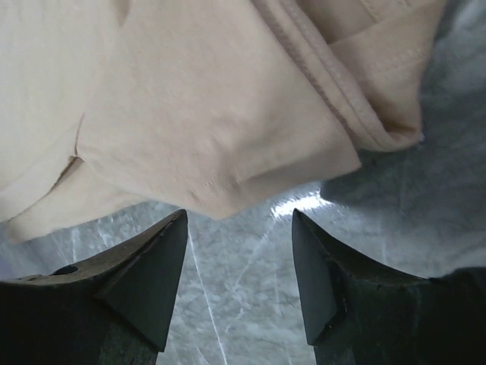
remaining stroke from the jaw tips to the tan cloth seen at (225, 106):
0.044 metres
